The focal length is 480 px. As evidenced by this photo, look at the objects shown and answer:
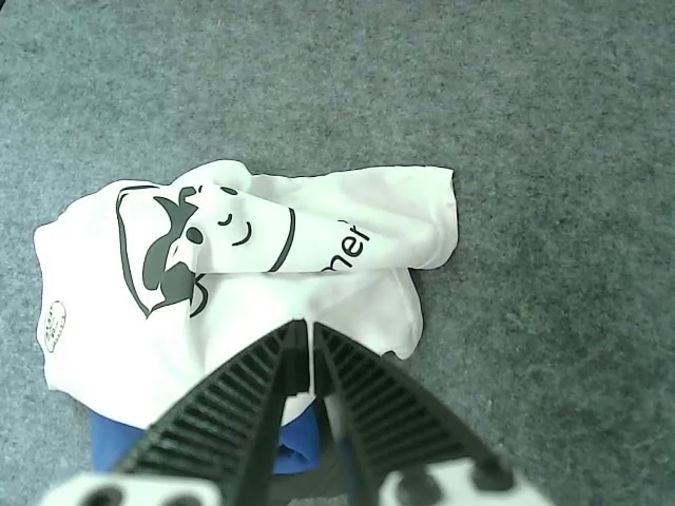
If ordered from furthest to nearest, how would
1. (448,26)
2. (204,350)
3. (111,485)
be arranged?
1. (448,26)
2. (204,350)
3. (111,485)

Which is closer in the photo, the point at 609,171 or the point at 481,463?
the point at 481,463

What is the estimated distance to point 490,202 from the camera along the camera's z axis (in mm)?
313

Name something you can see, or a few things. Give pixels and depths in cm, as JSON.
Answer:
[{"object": "blue shirt", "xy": [116, 447], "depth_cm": 28.0}, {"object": "white printed shirt", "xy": [243, 264], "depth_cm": 25.4}]

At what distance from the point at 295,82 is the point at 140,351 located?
214 millimetres

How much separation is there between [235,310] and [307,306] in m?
0.037

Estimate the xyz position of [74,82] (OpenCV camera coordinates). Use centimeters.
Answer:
(-19.7, -12.9, 37.5)

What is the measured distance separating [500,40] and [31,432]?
414mm

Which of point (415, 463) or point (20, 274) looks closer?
point (415, 463)

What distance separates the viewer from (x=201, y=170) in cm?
30.3

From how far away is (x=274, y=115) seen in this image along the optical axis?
0.344 meters

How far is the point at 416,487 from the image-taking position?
0.073 metres

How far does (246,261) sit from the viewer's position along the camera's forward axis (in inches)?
10.03

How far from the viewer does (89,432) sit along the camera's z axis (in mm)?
313

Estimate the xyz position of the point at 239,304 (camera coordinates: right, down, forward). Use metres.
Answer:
(-0.046, 0.029, 0.251)

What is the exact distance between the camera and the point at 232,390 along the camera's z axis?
0.104m

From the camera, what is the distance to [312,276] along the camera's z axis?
262mm

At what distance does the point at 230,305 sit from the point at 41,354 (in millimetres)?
167
